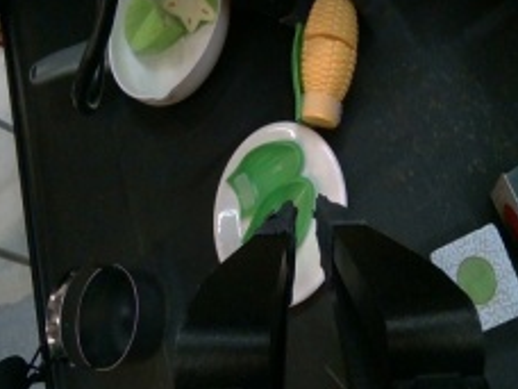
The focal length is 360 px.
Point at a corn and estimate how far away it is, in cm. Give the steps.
Location: (332, 32)
Endpoints: (303, 54), (355, 54)
Size in the image = 355 - 303 = 52 px
Real size ~ 3.4 cm
Distance from the camera = focal length * real size / size in the image = 360 * 3.4 / 52 = 23.5 cm
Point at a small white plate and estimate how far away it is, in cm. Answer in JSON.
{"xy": [321, 167], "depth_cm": 23.3}
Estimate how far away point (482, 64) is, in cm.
21.9
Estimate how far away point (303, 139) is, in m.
0.241
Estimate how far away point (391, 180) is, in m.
0.222
